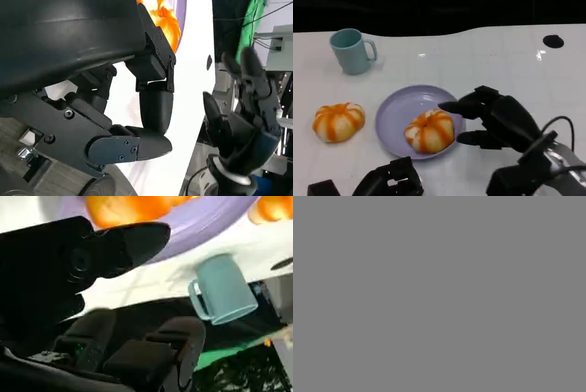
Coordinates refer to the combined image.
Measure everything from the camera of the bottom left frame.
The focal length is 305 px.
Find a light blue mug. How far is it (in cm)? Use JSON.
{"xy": [223, 289], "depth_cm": 46.3}
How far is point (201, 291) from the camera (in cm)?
49.1
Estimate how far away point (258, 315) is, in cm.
103.6
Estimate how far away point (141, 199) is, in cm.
19.5
